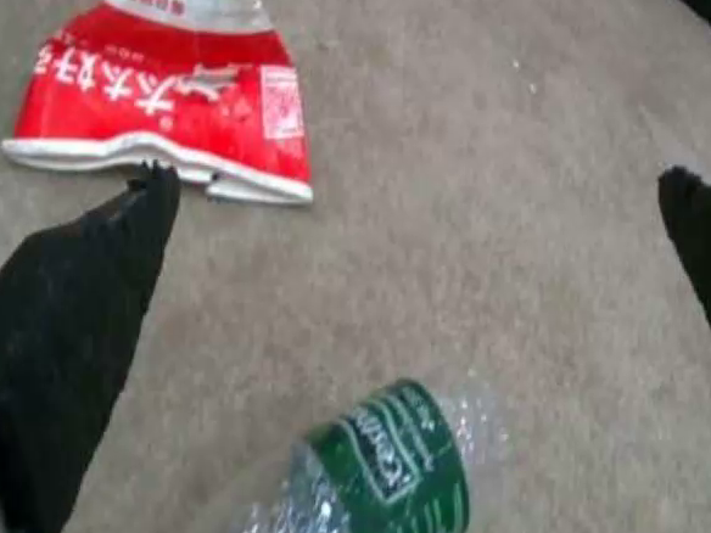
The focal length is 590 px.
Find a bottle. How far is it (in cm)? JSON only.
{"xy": [374, 494], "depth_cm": 21.4}
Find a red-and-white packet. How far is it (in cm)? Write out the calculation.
Pixel: (175, 71)
Edge pixels: (37, 57), (300, 101)
Apparent span = √((300 − 37)² + (101 − 57)²) = 267 px
Real span ≈ 14.8 cm
Depth = focal length × real span / apparent span = 590 × 14.8 / 267 = 32.7 cm
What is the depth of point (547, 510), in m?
0.313
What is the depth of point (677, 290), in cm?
47.1
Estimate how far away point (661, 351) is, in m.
0.422
